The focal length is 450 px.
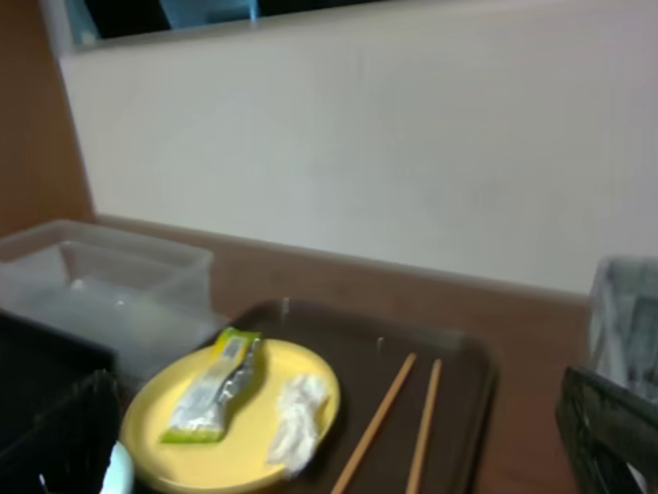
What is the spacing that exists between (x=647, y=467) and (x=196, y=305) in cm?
48.6

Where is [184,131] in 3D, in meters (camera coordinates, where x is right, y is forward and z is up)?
(-0.265, 0.812, 0.212)

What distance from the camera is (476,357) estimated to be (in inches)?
17.73

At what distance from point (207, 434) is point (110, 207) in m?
0.795

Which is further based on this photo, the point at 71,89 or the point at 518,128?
the point at 71,89

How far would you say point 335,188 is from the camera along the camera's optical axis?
2.265ft

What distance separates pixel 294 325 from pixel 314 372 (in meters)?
0.114

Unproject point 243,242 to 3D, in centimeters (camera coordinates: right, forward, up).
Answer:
(-15.7, 81.7, 0.9)

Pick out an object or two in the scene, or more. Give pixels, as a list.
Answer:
- dark strip (128, 15)

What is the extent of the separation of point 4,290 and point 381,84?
21.37 inches

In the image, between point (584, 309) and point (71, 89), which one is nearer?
point (584, 309)

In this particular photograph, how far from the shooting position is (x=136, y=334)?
1.431ft

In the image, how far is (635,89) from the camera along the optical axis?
46.4 centimetres

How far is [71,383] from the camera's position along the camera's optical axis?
45.8cm

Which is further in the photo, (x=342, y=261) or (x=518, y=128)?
(x=342, y=261)

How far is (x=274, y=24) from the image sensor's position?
64.7 cm

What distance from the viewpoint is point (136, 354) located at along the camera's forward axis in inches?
17.82

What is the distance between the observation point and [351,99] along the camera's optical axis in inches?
24.65
